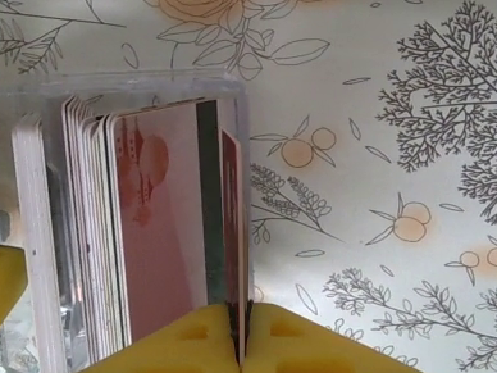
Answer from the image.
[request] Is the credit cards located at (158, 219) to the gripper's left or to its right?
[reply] left
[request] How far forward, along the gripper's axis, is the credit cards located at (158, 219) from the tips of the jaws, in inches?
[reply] 1.7
